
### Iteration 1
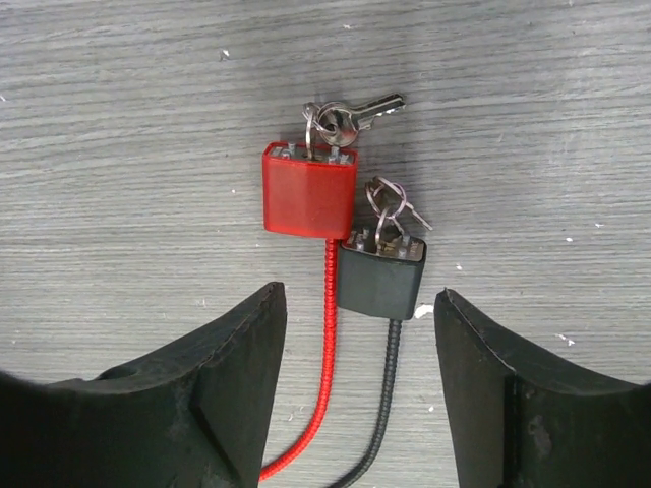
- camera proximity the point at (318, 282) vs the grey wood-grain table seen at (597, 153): grey wood-grain table seen at (597, 153)

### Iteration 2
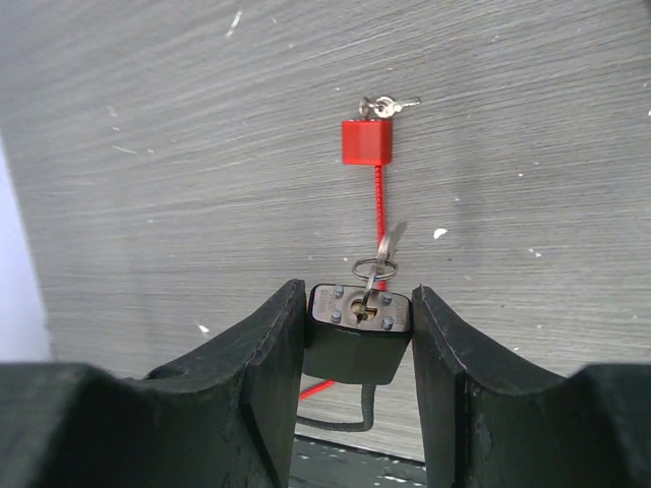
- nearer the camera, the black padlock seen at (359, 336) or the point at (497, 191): black padlock seen at (359, 336)

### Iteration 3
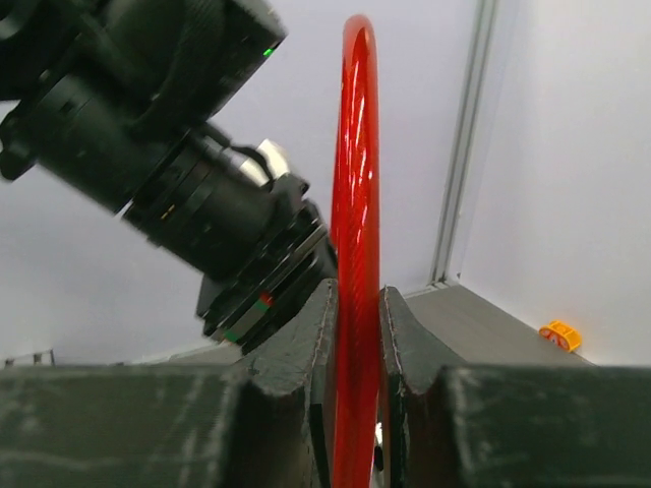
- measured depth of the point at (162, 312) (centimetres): 70.2

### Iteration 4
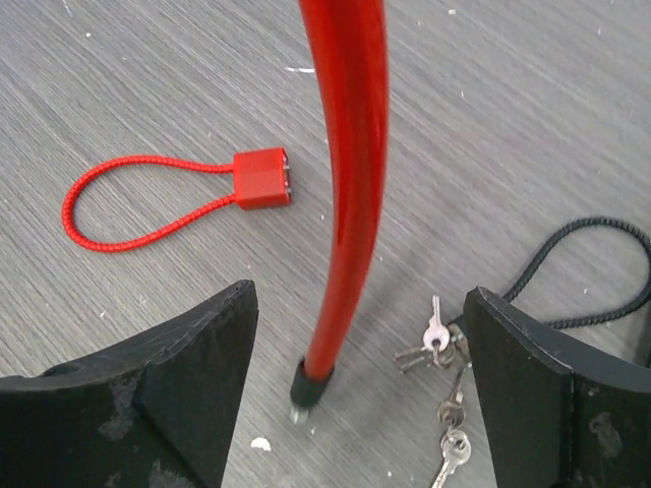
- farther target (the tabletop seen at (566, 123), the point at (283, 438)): tabletop seen at (566, 123)

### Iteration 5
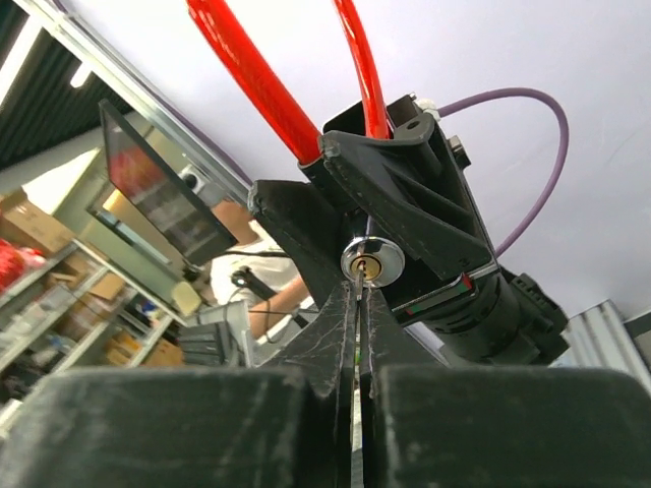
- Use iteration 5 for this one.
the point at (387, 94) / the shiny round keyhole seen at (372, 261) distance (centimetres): 45.6
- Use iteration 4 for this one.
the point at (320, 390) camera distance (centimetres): 23.3

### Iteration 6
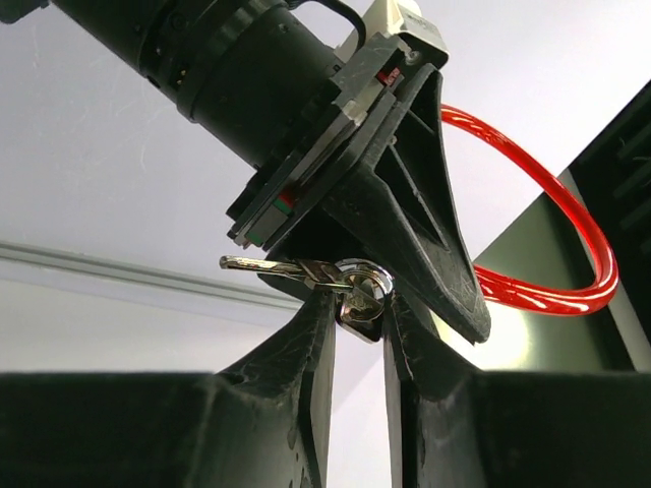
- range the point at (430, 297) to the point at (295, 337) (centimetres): 6.7
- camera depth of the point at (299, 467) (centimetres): 6.4
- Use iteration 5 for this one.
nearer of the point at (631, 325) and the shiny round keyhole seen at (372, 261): shiny round keyhole seen at (372, 261)
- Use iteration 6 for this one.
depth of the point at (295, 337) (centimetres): 9.7
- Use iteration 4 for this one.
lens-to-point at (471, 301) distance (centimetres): 13.8
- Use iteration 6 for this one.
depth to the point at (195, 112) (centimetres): 16.5
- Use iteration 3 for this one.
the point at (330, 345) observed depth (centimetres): 9.7
